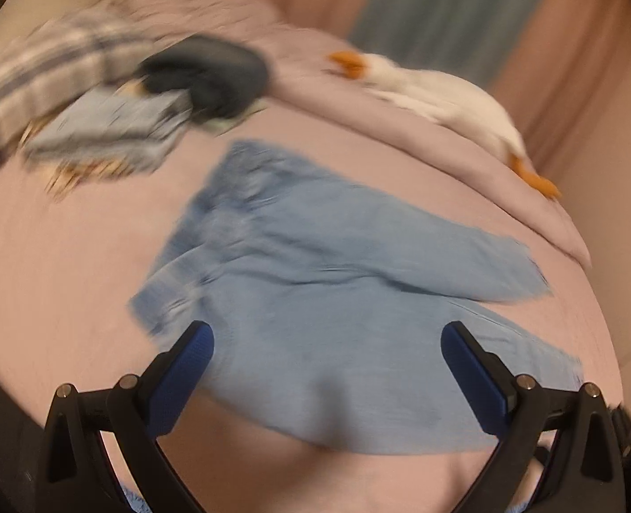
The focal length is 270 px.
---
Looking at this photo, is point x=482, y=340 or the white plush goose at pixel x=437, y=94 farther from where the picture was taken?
Of point x=482, y=340 and the white plush goose at pixel x=437, y=94, the one farther from the camera is the white plush goose at pixel x=437, y=94.
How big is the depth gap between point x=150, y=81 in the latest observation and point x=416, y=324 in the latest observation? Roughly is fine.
The extra depth of point x=150, y=81 in the latest observation over point x=416, y=324 in the latest observation is 5 centimetres.
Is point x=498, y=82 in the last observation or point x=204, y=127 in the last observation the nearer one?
In the comparison between point x=498, y=82 in the last observation and point x=204, y=127 in the last observation, the closer to the camera is point x=204, y=127 in the last observation.
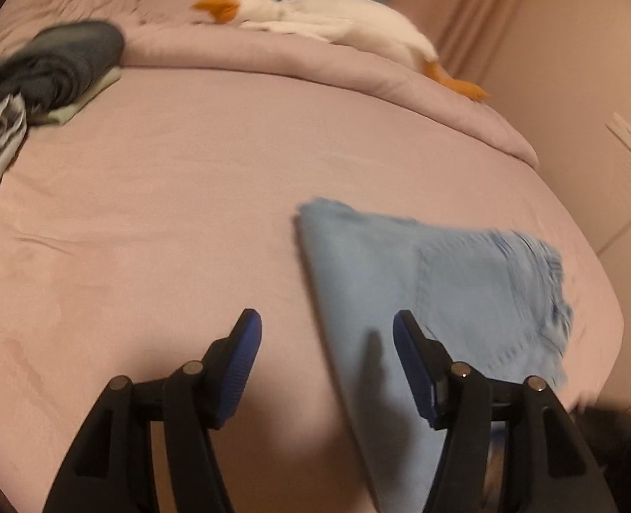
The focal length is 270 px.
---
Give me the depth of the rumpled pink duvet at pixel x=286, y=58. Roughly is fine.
In this image, the depth of the rumpled pink duvet at pixel x=286, y=58 is roughly 39 centimetres.
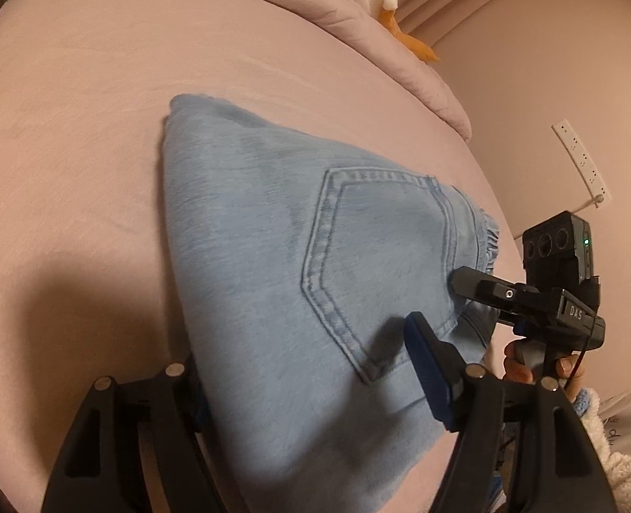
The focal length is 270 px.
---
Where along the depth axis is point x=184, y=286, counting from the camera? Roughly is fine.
Point x=184, y=286 lies at roughly 9 centimetres from the camera.
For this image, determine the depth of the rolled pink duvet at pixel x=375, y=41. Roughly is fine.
The rolled pink duvet at pixel x=375, y=41 is at a depth of 41 centimetres.
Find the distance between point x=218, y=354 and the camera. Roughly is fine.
Point x=218, y=354 appears at a camera distance of 8 centimetres.
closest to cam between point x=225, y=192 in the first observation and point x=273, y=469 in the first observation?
Measured from the camera, the closer of point x=225, y=192 in the first observation and point x=273, y=469 in the first observation is point x=273, y=469 in the first observation.
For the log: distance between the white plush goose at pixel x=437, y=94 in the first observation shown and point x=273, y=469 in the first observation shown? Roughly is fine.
The vector from the white plush goose at pixel x=437, y=94 in the first observation shown to point x=273, y=469 in the first observation shown has a length of 87 centimetres.
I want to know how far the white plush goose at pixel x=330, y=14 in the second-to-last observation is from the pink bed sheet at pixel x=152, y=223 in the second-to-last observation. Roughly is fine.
Taking depth into account, the white plush goose at pixel x=330, y=14 in the second-to-last observation and the pink bed sheet at pixel x=152, y=223 in the second-to-last observation are 67 centimetres apart.
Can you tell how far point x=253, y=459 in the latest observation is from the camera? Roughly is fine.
The distance between the lens and point x=253, y=459 in the latest observation is 7 centimetres.
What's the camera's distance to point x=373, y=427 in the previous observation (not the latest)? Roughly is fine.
Point x=373, y=427 in the previous observation (not the latest) sits 11 centimetres from the camera.
